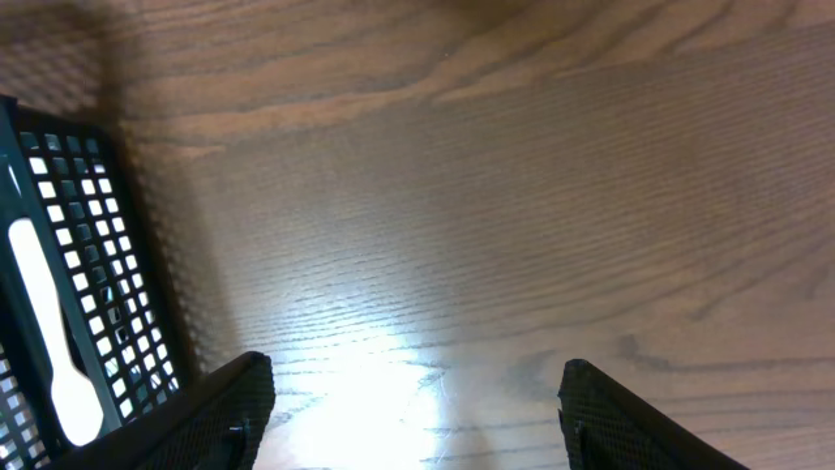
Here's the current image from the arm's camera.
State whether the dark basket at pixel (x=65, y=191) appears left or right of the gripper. left
